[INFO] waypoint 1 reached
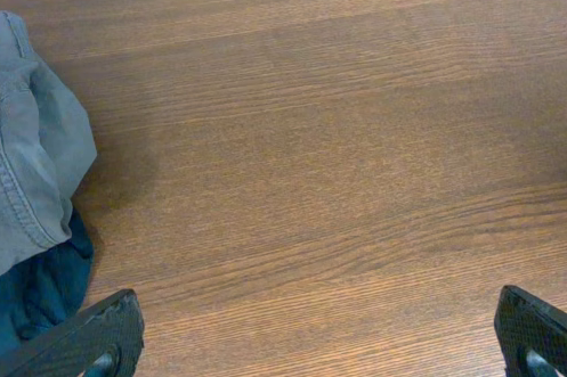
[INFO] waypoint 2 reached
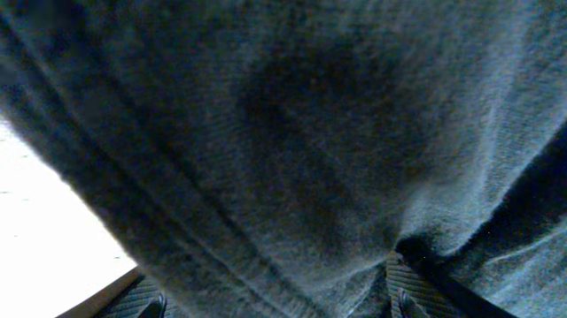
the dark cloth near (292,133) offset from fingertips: right 3 millimeters, up 49 millimeters and back 9 millimeters
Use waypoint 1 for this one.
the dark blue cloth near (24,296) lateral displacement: left 219 millimeters
